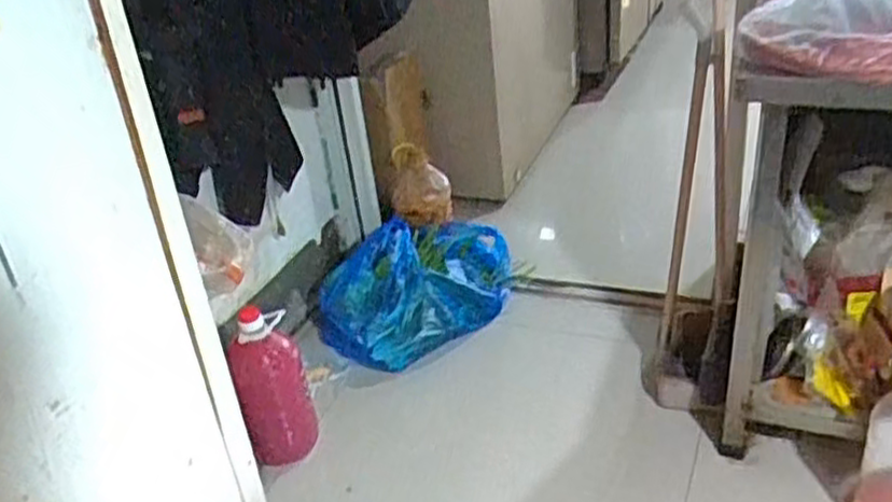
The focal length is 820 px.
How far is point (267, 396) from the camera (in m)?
1.580
